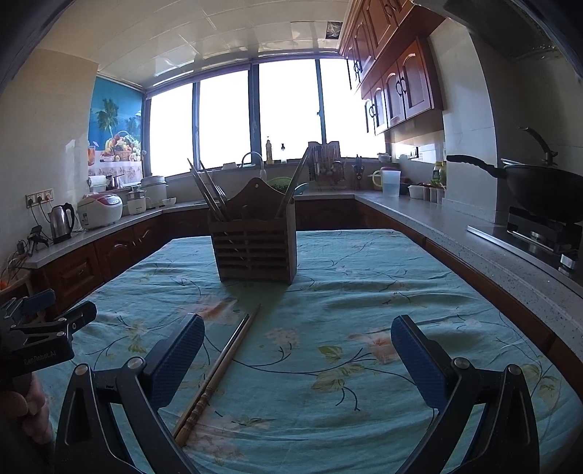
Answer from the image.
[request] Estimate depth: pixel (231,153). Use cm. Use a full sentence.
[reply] From the lens, pixel (231,153) is about 180.6 cm away.
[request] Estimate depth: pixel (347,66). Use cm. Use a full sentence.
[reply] From the lens, pixel (347,66) is about 149.2 cm away.
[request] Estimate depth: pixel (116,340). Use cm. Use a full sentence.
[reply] From the lens, pixel (116,340) is about 21.1 cm away.
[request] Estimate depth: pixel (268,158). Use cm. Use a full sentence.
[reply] From the lens, pixel (268,158) is about 172.8 cm away.
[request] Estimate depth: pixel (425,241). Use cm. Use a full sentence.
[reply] From the lens, pixel (425,241) is about 49.6 cm away.
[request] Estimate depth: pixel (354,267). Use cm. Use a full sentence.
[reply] From the lens, pixel (354,267) is about 40.5 cm away.
